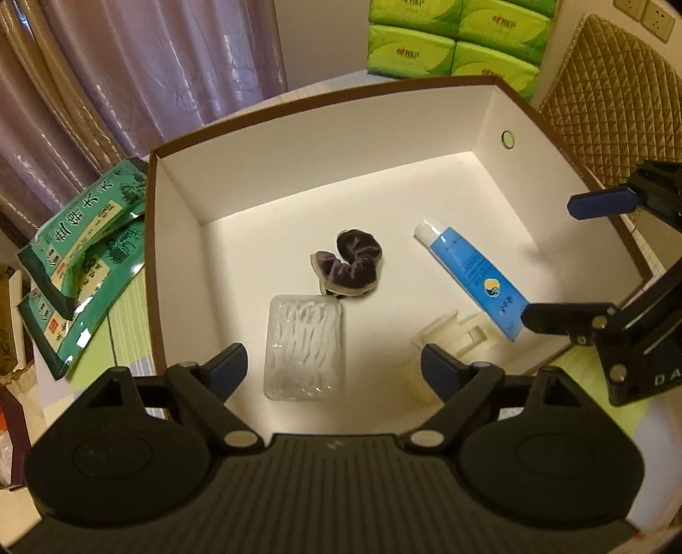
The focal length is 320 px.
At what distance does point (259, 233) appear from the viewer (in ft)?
1.018

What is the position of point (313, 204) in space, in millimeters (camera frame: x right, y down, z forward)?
(-22, -69, 323)

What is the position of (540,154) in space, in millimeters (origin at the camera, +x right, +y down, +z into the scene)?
(197, -112, 242)

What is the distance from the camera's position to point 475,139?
1.093 ft

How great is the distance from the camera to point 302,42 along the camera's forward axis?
0.889 meters

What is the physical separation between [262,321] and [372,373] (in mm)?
105

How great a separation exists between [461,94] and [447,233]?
0.143 meters

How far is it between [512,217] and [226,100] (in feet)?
4.062

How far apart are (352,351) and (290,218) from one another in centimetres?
14.6

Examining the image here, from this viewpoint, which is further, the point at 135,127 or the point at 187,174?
the point at 135,127

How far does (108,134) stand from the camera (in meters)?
0.872

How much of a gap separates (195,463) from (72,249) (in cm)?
34.0

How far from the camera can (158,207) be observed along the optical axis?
0.683 ft

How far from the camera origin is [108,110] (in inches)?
32.54

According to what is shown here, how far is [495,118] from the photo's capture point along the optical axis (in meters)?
0.285

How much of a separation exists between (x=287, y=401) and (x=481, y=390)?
19.3 cm

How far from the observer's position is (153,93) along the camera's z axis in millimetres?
946

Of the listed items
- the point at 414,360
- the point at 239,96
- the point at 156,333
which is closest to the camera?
the point at 156,333

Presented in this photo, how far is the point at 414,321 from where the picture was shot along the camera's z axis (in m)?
0.266

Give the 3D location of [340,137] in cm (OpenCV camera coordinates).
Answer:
(0.6, -12.5, 27.6)

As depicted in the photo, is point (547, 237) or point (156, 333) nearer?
point (156, 333)

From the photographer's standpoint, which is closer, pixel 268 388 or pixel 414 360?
pixel 268 388

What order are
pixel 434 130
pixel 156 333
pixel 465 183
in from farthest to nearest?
1. pixel 465 183
2. pixel 434 130
3. pixel 156 333
